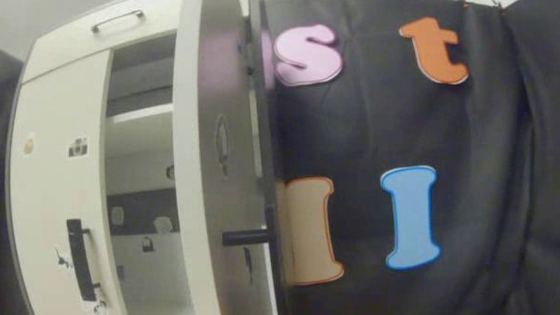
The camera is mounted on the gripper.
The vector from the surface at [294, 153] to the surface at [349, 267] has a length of 36.0 centimeters.
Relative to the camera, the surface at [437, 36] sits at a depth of 78.9 centimeters.
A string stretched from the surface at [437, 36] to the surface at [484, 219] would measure 65.1 centimeters.
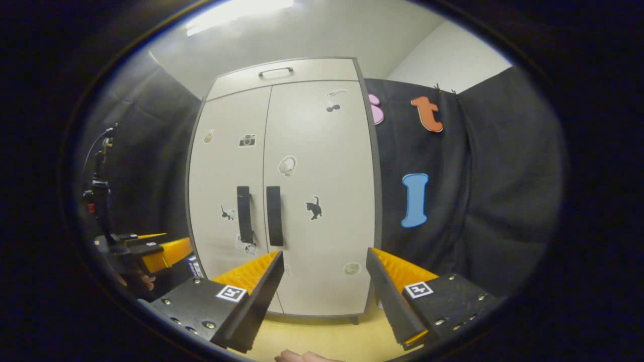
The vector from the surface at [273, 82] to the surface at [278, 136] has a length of 21.0 centimeters.
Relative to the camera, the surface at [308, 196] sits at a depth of 34.8 centimeters.
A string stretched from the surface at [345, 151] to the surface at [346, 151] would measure 0.2 centimeters.
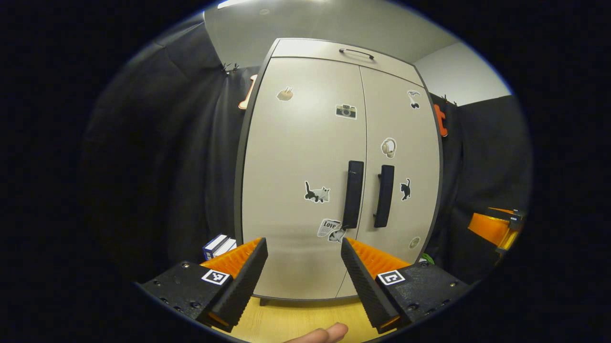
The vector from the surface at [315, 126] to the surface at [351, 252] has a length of 25.9 centimeters.
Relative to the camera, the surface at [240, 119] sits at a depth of 69.8 centimeters.
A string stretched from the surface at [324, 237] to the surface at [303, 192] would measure 11.9 centimeters.
